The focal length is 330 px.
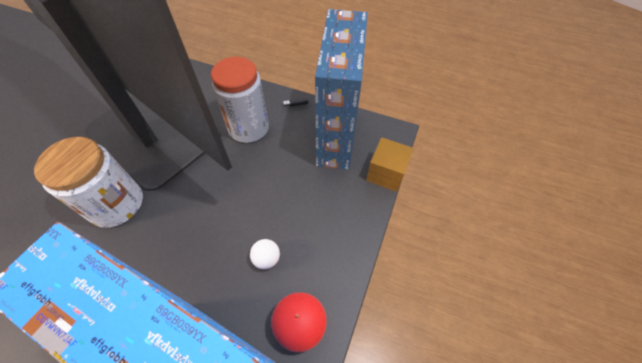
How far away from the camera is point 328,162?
1.910 ft

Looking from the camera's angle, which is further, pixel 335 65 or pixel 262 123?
pixel 262 123

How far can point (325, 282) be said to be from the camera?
49.1 cm

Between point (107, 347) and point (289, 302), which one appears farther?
point (289, 302)

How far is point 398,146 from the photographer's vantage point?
0.55 meters

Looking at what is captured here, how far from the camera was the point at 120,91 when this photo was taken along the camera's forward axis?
506 mm

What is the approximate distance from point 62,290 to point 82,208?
31.8cm

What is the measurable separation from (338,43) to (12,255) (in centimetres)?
58.4

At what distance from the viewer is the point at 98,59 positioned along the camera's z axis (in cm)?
45.6

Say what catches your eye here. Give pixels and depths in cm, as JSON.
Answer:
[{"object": "plug", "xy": [296, 102], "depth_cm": 66.6}, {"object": "jar", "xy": [88, 181], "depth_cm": 44.6}, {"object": "ball", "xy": [264, 254], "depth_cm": 47.0}, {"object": "monitor", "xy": [150, 72], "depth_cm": 37.3}]

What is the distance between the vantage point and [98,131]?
62.6 cm

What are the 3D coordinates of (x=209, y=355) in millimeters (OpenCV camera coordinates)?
(-64, 99, 190)

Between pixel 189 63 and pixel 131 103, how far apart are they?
0.976 feet

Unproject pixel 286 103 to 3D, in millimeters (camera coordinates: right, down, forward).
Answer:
(-69, -157, 666)

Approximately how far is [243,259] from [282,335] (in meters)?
0.14

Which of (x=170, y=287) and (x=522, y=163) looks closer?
(x=170, y=287)

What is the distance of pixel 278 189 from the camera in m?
0.57

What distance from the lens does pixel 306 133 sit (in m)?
0.64
